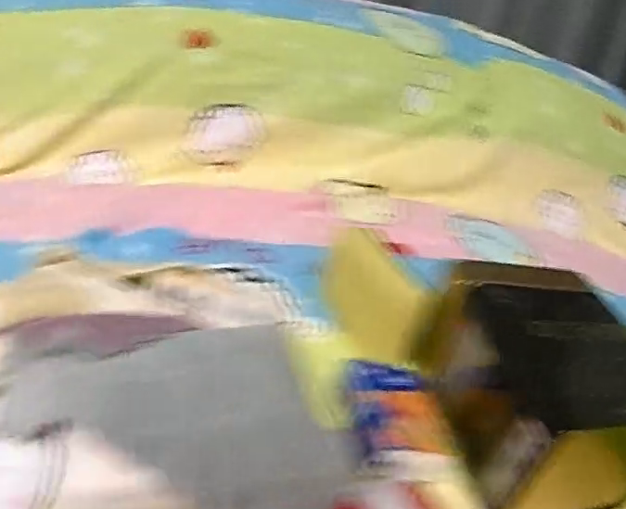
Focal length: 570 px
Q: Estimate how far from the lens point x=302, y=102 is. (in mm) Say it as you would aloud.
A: Six hundred eight millimetres.
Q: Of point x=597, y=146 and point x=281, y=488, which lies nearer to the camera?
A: Point x=281, y=488.
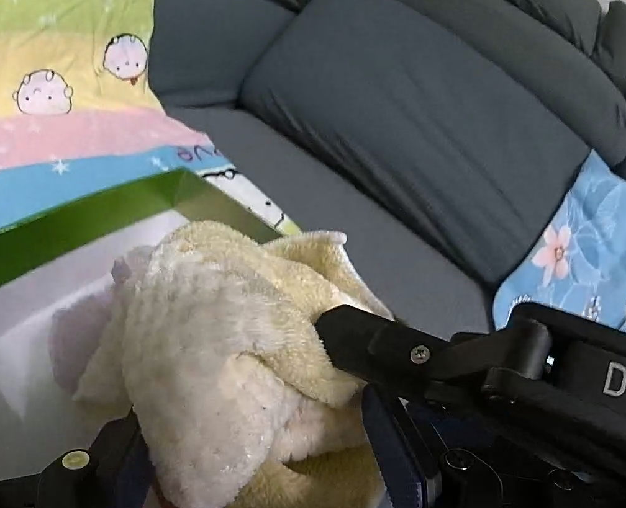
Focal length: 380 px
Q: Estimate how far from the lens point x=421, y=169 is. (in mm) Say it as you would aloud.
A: Five hundred forty-six millimetres.
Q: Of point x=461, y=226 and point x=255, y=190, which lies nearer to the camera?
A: Point x=255, y=190.
